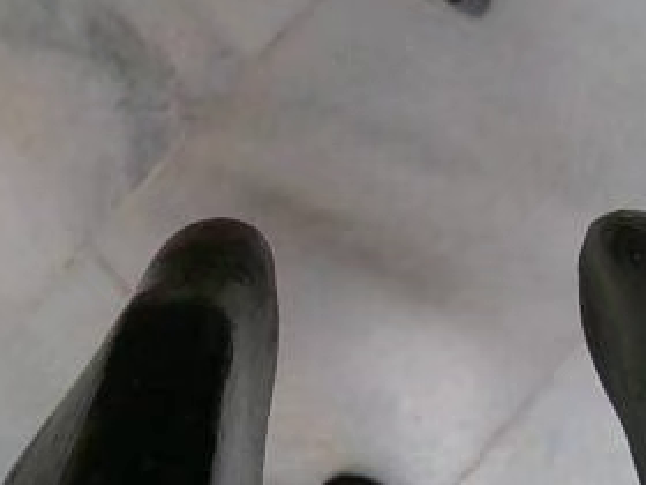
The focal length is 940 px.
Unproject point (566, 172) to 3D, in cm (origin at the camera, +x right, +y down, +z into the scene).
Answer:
(18.3, -5.3, 69.9)

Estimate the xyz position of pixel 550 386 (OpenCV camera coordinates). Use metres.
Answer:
(0.163, 0.103, 0.675)

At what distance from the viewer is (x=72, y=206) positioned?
71.3 cm

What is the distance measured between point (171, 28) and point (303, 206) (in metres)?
0.178

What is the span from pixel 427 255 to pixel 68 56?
0.323 metres

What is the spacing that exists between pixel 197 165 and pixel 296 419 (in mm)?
203

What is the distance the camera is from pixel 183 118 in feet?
2.359

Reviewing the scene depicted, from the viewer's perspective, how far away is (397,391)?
67.9cm

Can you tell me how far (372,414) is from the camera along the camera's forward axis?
67.8 centimetres

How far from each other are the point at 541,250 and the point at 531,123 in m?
0.097

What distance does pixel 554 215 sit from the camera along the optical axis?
69.4 cm

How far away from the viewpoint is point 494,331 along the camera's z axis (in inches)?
26.86

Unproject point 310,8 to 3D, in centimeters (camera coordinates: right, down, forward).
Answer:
(-1.0, -18.5, 72.8)

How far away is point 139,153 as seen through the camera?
2.351 ft

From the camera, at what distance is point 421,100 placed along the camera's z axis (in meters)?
0.712

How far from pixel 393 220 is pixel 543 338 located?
0.454 ft

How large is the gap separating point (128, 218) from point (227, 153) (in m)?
0.089

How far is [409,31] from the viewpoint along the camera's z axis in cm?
72.1
